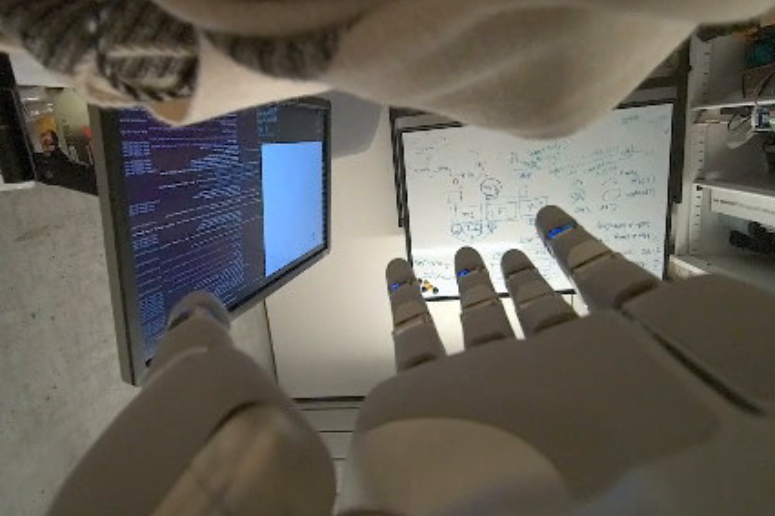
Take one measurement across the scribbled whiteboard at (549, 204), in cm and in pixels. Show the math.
Physical span ≈ 114.8 cm
Endpoints: (408, 220), (666, 192)
Apparent span = √((666 - 408)² + (220 - 192)²) = 260 px
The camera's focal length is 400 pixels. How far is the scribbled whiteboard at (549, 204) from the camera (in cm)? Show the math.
Depth = focal length · physical span / apparent span = 400 · 114.8 / 260 = 176.6 cm
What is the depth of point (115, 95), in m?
0.136
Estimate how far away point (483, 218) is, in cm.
189.9
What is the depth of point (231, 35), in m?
0.071
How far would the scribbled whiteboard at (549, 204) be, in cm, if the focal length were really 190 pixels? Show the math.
Depth = focal length · physical span / apparent span = 190 · 114.8 / 260 = 83.9 cm
